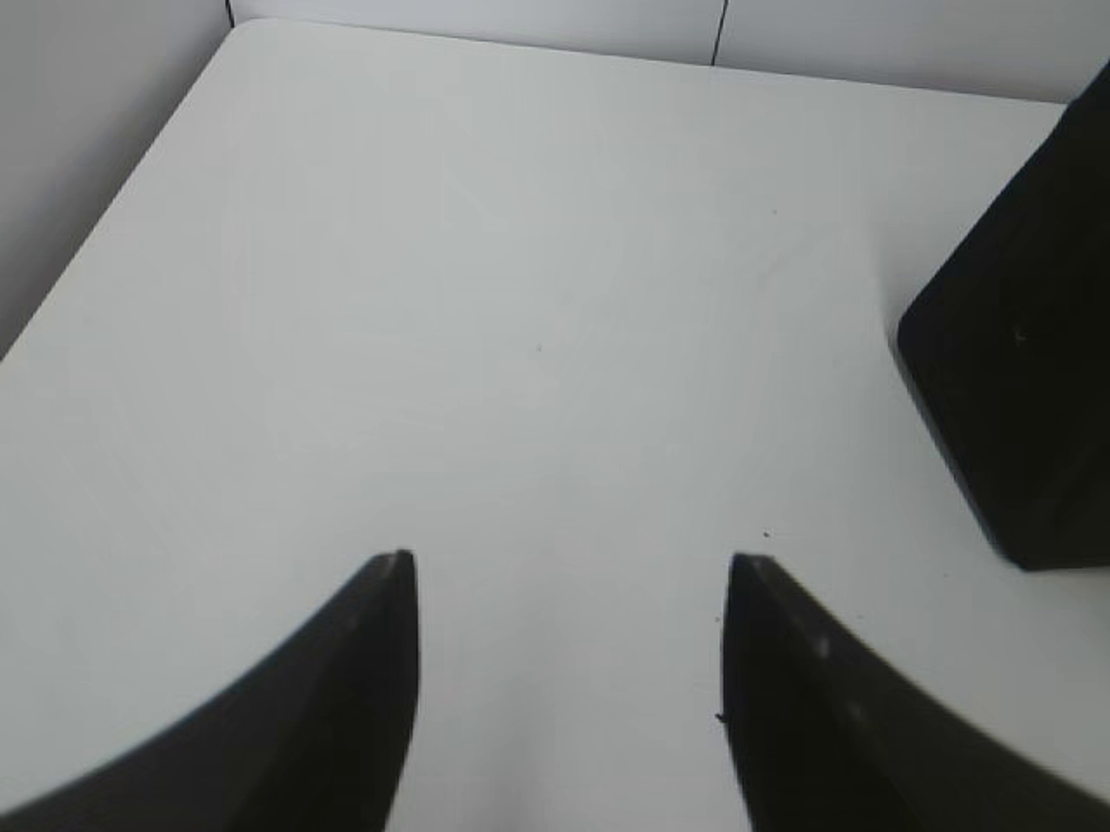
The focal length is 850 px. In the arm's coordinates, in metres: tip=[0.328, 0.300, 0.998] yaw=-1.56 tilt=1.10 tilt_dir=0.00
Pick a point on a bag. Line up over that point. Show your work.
Bag: pixel (1024, 347)
Going straight down, the gripper lands: below the image
Offset right in the image ≈ 0.207 m
Offset up in the image ≈ 0.217 m
Image right, in the arm's axes = (cos(yaw), sin(yaw)) = (cos(-1.56), sin(-1.56)) = (0.011, -1.000)
Image up, in the arm's axes = (-sin(yaw), cos(yaw)) = (1.000, 0.011)
Move = offset right × image right + offset up × image up = 0.207 × (0.011, -1.000) + 0.217 × (1.000, 0.011) = (0.219, -0.205) m
Goal = tip + move = (0.328, 0.300) + (0.219, -0.205) = (0.547, 0.095) m
Length of the move = √(0.219² + (-0.205)²) = 0.300 m
Lined up before moving (within 0.02 m)? 0.300 ≥ 0.02, so no
